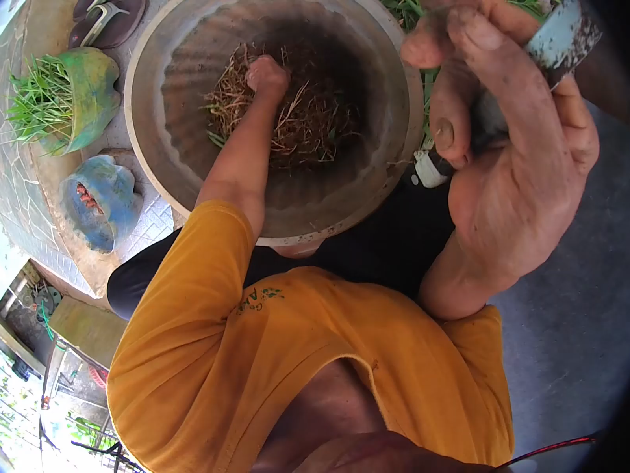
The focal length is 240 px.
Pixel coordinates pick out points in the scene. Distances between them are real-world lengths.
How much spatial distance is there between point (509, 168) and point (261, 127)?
299mm

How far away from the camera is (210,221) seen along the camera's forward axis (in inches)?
8.38

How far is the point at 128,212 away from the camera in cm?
43.4

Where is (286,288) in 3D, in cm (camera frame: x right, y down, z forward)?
(-2.7, 5.1, 23.6)

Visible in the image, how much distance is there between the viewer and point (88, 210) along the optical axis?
46.8 centimetres

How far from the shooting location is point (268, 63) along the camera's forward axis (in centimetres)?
34.3

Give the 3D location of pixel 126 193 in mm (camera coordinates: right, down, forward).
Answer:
(-424, -97, 420)

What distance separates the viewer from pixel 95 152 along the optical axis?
1.358ft

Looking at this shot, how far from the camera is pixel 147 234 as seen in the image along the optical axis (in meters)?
0.60

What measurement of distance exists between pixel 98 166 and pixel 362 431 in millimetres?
647

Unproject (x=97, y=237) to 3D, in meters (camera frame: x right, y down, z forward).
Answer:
(-0.615, 0.007, 0.482)

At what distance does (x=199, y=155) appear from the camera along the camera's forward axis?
0.39m

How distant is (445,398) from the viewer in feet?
0.47

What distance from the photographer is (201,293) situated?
0.542 ft
